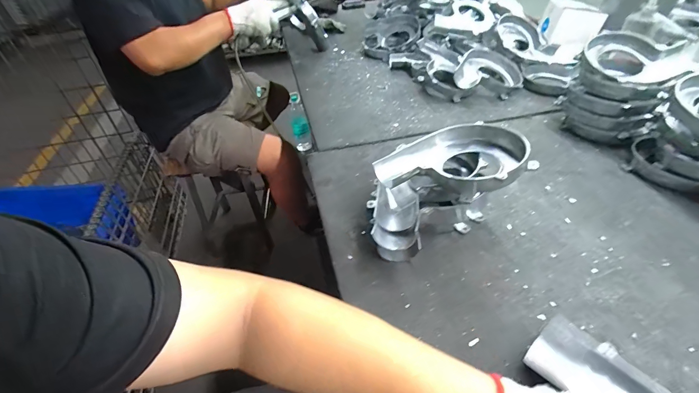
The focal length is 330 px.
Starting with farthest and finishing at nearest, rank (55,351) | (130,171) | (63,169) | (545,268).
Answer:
(63,169), (130,171), (545,268), (55,351)

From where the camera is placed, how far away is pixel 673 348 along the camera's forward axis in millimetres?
370

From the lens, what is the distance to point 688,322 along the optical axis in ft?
1.283

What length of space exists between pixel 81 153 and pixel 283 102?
79.7 centimetres

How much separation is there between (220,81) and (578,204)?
111.7 cm

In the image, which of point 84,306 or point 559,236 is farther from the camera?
point 559,236

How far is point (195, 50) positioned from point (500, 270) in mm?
833

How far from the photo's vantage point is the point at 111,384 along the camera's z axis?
0.678 ft

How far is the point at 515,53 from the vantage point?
89.1 centimetres

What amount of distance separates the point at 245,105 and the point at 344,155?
0.659 m

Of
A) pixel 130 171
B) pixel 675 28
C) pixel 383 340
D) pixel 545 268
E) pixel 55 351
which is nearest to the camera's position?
pixel 55 351

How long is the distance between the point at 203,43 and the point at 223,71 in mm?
350

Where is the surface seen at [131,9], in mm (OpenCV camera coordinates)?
(-473, -406, 721)

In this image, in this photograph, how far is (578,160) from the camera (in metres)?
0.629

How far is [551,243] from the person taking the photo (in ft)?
1.597

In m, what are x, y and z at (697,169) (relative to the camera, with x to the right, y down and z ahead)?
(0.551, -0.042, 0.527)

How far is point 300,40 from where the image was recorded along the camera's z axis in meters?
1.106

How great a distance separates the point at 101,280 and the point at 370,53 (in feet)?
3.322

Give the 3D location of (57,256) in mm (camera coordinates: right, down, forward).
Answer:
(-174, 36, 199)

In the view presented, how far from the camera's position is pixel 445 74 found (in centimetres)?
89.0

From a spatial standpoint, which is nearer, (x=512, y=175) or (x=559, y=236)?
(x=512, y=175)

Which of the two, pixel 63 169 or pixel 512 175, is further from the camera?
pixel 63 169

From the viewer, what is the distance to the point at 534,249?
48.2 cm
